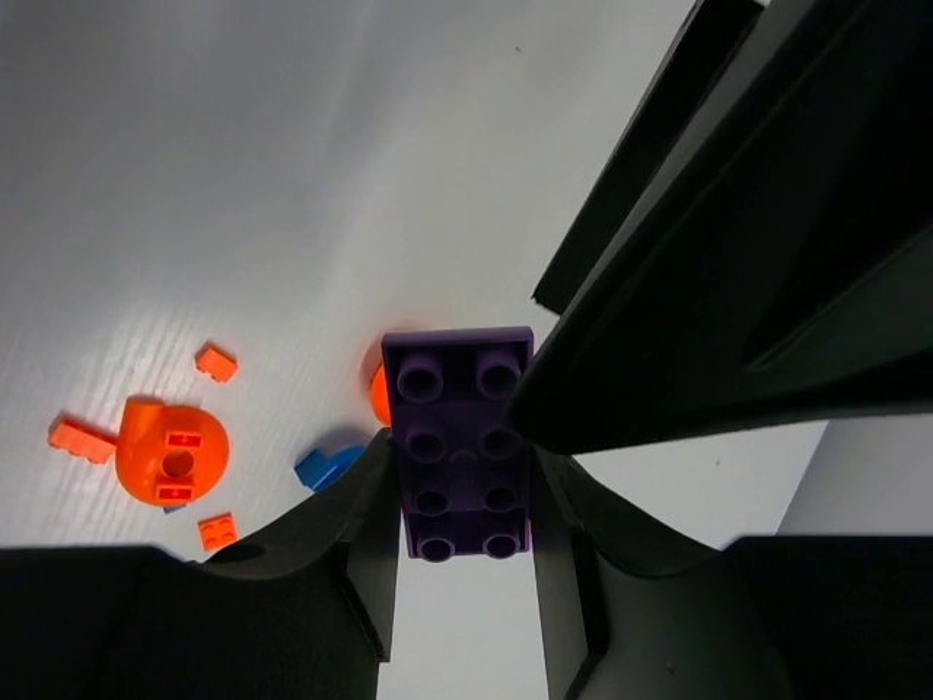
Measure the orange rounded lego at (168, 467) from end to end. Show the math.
Physical span ≈ 4.4 cm
Edges: (161, 505), (181, 406)
Apparent span = √((181 - 161)² + (505 - 406)²) = 101 px
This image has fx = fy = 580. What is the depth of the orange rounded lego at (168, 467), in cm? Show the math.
Depth = focal length · physical span / apparent span = 580 · 4.4 / 101 = 25.3 cm
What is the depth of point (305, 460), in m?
0.300
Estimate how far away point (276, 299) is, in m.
0.270
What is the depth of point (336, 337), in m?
0.291
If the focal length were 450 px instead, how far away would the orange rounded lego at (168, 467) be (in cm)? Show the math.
Depth = focal length · physical span / apparent span = 450 · 4.4 / 101 = 19.6 cm
